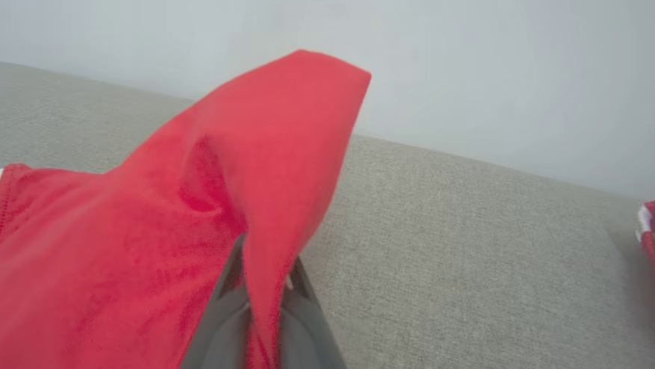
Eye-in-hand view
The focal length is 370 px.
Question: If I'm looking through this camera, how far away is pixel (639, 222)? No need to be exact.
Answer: About 26 cm from the camera.

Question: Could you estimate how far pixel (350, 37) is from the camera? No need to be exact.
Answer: Pixel (350, 37) sits about 46 cm away.

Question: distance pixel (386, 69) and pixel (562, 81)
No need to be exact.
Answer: About 18 cm.

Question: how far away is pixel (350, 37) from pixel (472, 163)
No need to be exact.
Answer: Just about 23 cm.

